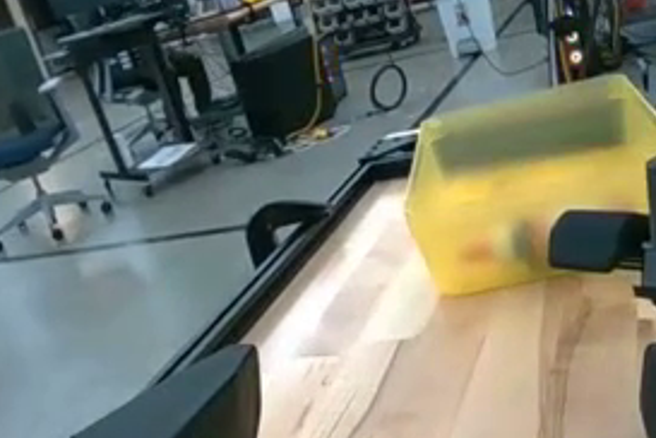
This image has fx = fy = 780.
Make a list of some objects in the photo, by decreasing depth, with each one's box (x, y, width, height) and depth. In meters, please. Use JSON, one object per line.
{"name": "office chair", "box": [108, 53, 60, 94], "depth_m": 4.961}
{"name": "black box", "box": [231, 31, 115, 109], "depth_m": 4.829}
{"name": "standing desk", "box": [58, 12, 144, 183], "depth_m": 4.528}

